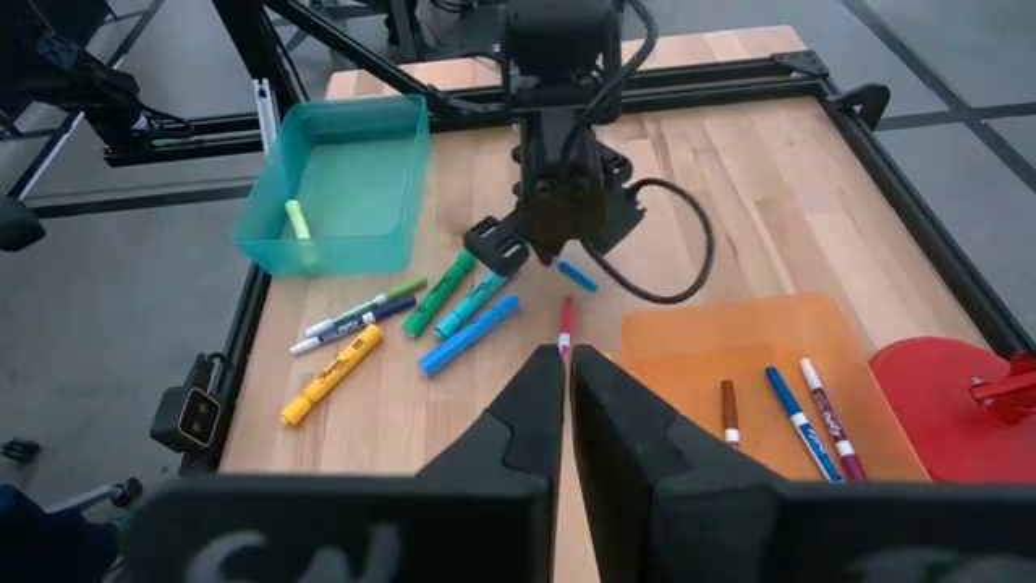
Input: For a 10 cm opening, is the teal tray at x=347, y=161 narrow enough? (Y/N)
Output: N
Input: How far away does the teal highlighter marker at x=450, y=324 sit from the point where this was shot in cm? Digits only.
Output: 52.5
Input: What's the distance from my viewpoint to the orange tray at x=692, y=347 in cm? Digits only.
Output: 49.8
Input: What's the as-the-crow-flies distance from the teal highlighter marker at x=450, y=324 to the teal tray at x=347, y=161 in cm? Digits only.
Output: 33.5
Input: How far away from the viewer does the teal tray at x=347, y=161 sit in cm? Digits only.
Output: 72.2
